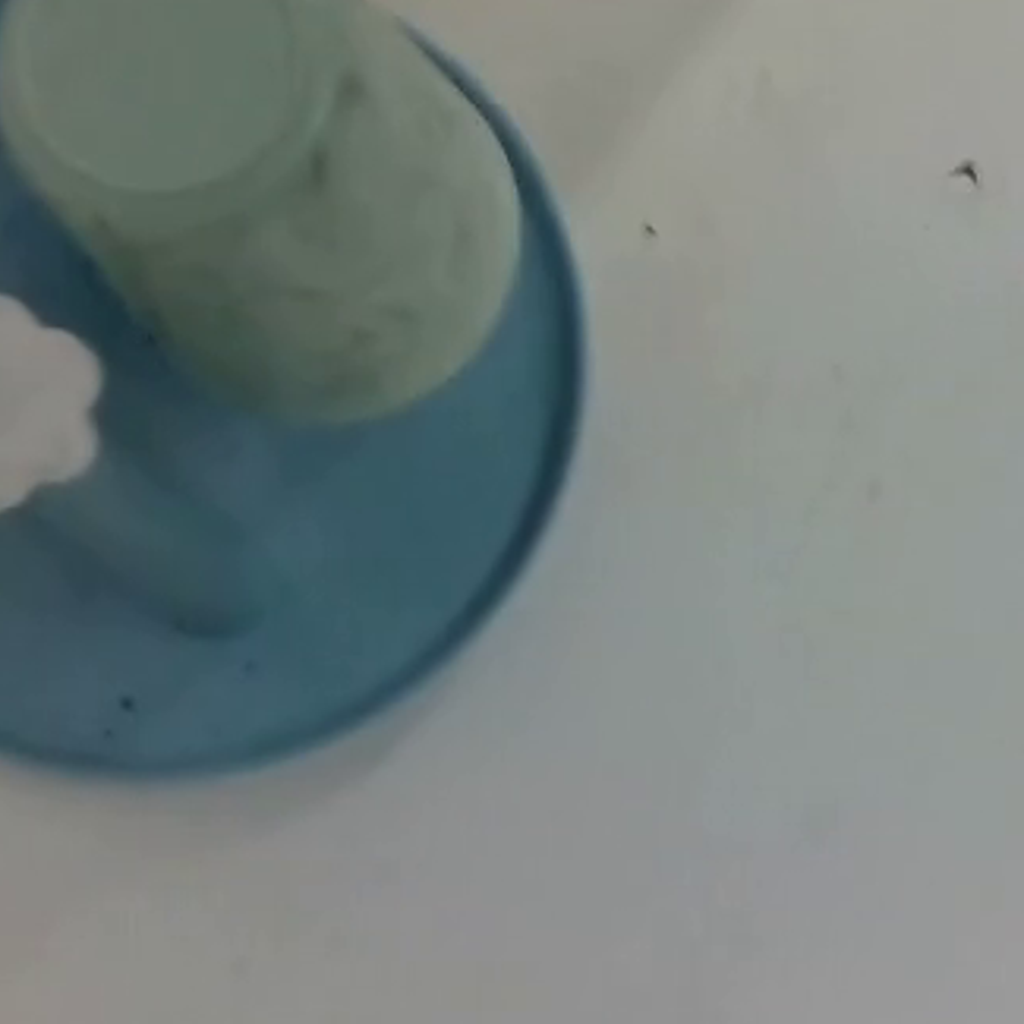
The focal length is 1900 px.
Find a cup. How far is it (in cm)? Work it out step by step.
Pixel: (294, 196)
Endpoints: (115, 285), (402, 29)
Apparent size = √((402 − 115)² + (285 − 29)²) = 385 px
True size ≈ 6.3 cm
Depth = focal length × true size / apparent size = 1900 × 6.3 / 385 = 31.1 cm
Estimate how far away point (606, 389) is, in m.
0.431
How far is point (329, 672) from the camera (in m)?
0.415
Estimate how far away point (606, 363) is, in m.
0.432
